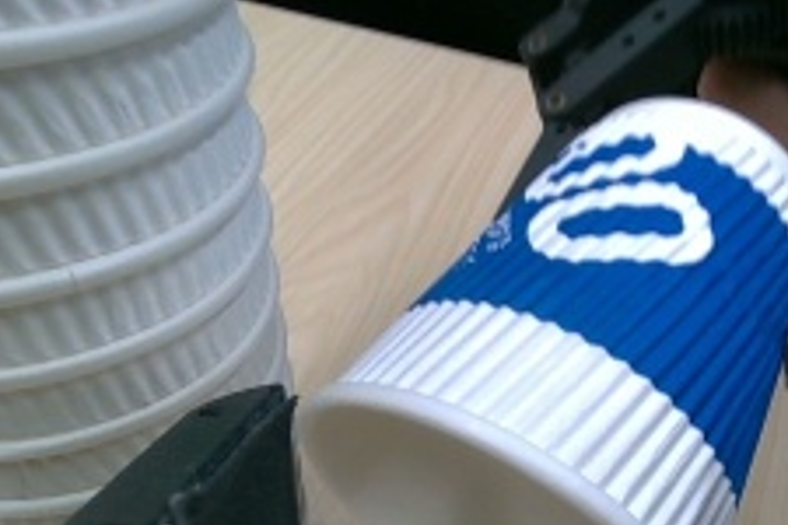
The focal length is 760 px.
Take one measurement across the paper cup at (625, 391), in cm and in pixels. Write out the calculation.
Physical size: about 6.0 cm
Endpoints: (481, 241), (736, 506)
Size in pixels = sqrt((736 - 481)^2 + (506 - 241)^2) = 368 px
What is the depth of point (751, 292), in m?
0.13
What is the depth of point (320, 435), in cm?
12.1
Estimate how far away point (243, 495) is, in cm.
8.2
